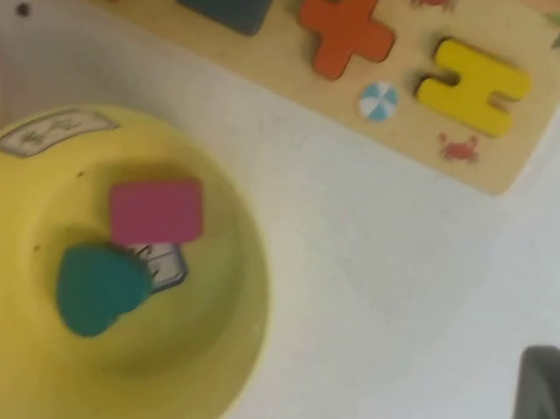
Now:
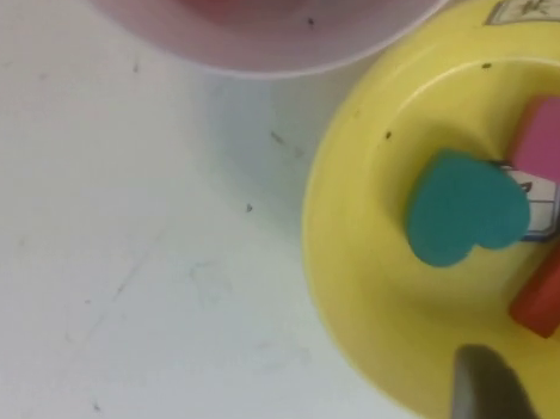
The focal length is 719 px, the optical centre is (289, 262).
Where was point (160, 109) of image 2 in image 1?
out of view
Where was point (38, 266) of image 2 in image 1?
out of view
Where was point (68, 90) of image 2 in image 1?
out of view
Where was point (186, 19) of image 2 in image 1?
out of view
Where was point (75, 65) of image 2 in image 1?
out of view
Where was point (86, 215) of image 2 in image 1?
out of view
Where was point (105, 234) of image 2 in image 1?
out of view
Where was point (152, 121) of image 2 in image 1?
out of view
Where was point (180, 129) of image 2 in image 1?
out of view
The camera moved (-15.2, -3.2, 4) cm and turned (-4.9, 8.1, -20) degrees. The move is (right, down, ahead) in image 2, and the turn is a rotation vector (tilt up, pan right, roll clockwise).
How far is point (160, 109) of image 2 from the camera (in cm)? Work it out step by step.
In image 1: out of view, so can't triangulate
Estimated depth ≈ 23.3 cm
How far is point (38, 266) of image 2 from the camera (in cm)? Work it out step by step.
In image 1: out of view, so can't triangulate
Estimated depth ≈ 25.1 cm
